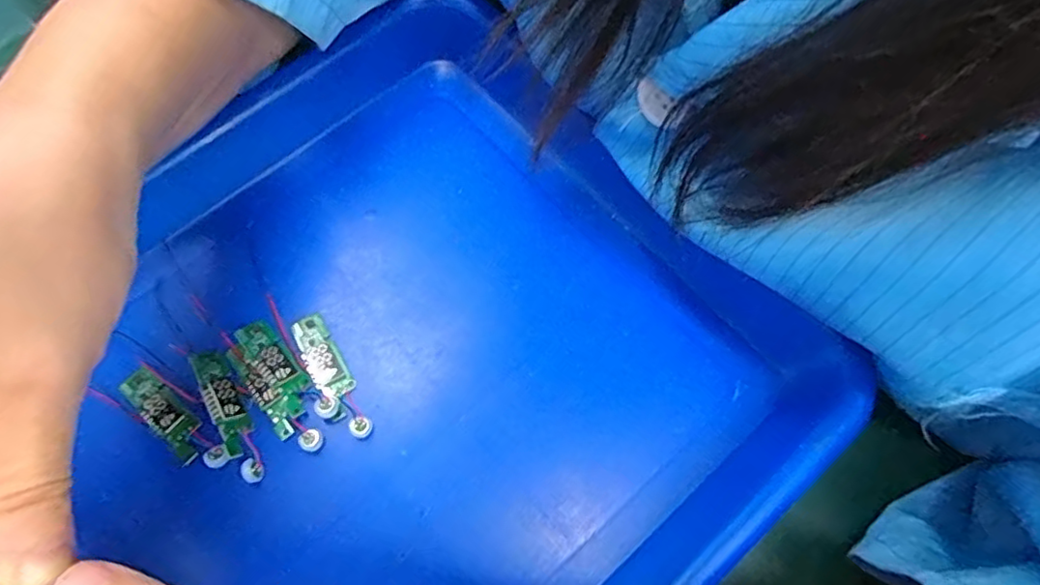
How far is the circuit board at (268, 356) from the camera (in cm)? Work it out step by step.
Endpoints: (244, 325), (299, 394)
Real span ≈ 3.3 cm
Span in the image = sqrt((299 - 244)^2 + (394 - 325)^2) = 88 px
Focal length ≈ 590 px
Distance = focal length * real span / span in the image = 590 * 3.3 / 88 = 22.1 cm
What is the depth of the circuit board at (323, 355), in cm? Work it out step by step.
Endpoints: (301, 318), (341, 396)
Real span ≈ 3.4 cm
Span in the image = sqrt((341 - 301)^2 + (396 - 318)^2) = 88 px
Distance = focal length * real span / span in the image = 590 * 3.4 / 88 = 22.8 cm
